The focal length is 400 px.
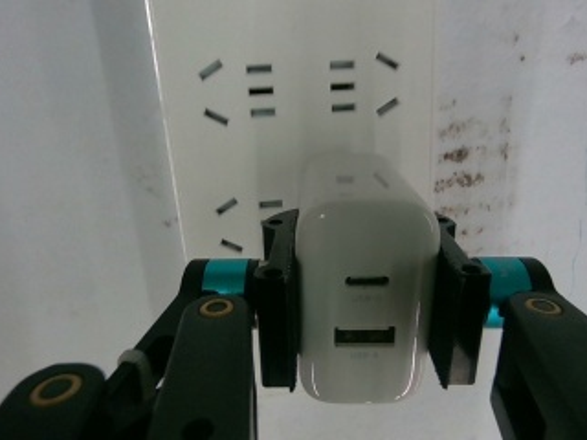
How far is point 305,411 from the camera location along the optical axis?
190 mm

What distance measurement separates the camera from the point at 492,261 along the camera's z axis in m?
0.086

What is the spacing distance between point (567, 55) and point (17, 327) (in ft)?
0.816

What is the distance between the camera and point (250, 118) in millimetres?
124

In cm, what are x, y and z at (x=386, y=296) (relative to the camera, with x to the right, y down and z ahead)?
(2.0, 1.6, 8.5)

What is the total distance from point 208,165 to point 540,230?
14.6cm

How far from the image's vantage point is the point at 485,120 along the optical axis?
0.157 meters

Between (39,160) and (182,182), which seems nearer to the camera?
(182,182)

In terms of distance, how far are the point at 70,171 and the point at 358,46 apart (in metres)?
0.114

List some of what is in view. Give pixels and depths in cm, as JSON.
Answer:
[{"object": "white charger", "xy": [367, 310], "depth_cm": 8.6}]

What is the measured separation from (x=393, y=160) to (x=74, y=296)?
0.451 ft

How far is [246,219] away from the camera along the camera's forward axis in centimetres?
13.3

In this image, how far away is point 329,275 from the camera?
0.274ft

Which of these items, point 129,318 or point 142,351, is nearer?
point 142,351

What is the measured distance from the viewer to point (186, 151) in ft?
0.412

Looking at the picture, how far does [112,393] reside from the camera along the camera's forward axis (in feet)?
0.197

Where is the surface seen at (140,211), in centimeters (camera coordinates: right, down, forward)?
(-6.0, -0.3, 15.9)

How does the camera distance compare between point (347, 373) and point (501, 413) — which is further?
point (347, 373)
